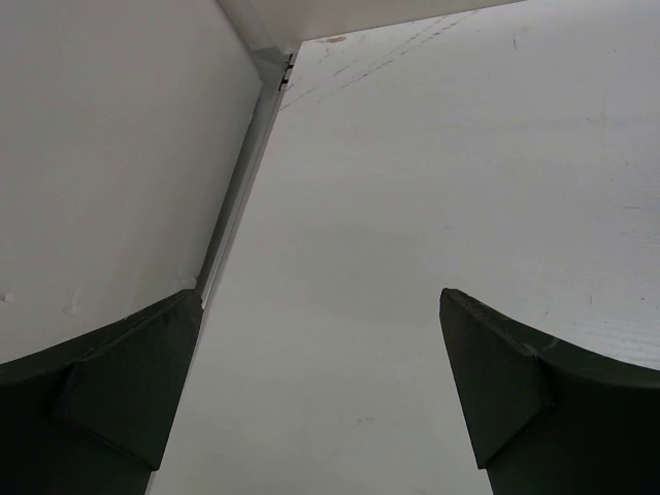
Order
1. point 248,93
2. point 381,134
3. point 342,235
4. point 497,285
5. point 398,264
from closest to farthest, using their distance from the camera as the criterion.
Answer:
point 497,285
point 398,264
point 342,235
point 381,134
point 248,93

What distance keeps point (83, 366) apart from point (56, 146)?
1.248 ft

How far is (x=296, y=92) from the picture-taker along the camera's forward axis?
1.809 feet

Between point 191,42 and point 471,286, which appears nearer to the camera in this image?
point 471,286

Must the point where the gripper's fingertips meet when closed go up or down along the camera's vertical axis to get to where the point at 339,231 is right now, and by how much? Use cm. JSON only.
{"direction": "up", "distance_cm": 3.9}

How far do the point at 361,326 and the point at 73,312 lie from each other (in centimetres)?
28.7

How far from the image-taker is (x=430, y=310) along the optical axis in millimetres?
361

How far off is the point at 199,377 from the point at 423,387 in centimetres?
23.4

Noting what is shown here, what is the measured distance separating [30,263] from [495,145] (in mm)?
454

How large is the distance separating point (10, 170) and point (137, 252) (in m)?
0.15

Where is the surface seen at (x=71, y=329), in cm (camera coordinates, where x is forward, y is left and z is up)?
(39.9, 26.1, -7.6)

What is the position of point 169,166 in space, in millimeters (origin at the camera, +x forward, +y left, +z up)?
(503, 205, 109)

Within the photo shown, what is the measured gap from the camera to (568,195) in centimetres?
35.5

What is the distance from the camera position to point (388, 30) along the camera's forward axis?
0.53 m

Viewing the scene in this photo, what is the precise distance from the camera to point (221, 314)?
448 millimetres

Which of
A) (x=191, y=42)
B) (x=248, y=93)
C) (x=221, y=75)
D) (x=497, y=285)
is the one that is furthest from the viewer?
(x=248, y=93)

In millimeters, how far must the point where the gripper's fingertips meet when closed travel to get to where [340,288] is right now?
256

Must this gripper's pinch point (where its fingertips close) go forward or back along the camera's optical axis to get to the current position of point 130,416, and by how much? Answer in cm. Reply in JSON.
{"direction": "back", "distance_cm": 4.9}

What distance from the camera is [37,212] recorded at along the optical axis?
1.196 feet

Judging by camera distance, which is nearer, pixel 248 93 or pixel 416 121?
pixel 416 121

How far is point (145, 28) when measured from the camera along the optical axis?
0.46m

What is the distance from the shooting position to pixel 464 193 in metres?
0.39

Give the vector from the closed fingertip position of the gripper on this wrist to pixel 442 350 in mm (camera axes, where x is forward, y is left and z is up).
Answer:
(194, -100, -66)

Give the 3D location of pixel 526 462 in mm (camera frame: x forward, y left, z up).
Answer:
(83, -40, -44)

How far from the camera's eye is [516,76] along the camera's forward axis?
1.397ft

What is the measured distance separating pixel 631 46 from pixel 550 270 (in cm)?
24.6

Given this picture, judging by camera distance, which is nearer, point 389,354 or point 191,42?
point 389,354
